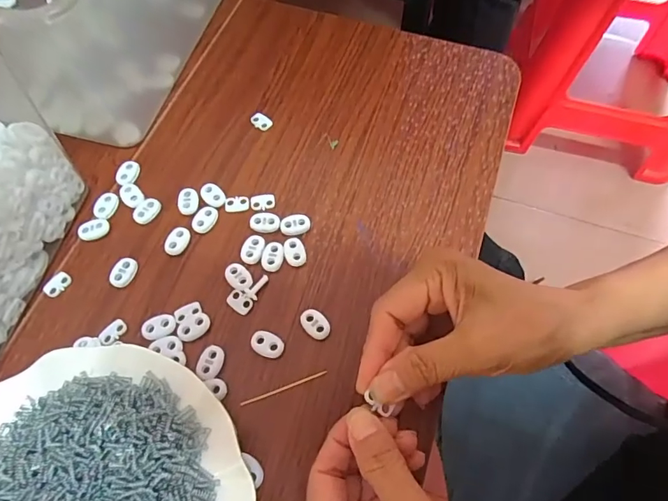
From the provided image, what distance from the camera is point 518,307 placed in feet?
0.76

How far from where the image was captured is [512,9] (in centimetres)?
72.1

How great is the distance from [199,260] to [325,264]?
0.09 m

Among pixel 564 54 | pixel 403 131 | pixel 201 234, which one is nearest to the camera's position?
pixel 201 234

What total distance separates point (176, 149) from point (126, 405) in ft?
0.68

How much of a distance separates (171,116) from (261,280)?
0.18 meters

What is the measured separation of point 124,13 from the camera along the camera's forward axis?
1.424 feet

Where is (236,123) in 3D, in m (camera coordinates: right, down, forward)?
(-0.085, -0.110, 0.388)

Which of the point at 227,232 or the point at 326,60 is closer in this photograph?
the point at 227,232

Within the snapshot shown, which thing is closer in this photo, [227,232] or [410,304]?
[410,304]

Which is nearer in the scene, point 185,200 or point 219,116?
point 185,200

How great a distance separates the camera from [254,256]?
329 millimetres

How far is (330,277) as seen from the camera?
0.33 meters

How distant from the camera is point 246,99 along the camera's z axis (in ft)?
1.31

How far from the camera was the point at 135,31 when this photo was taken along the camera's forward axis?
0.43 metres

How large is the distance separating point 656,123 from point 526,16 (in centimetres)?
38.0

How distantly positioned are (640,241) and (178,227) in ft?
3.12

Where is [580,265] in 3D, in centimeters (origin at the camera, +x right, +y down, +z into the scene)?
(52.7, 3.2, 95.9)

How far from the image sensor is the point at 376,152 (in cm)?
37.5

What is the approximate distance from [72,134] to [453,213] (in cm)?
32.2

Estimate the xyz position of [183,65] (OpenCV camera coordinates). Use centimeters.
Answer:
(-13.8, -17.0, 41.3)

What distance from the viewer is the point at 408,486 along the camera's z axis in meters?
0.20

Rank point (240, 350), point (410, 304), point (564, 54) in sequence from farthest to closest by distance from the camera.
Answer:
point (564, 54) → point (240, 350) → point (410, 304)
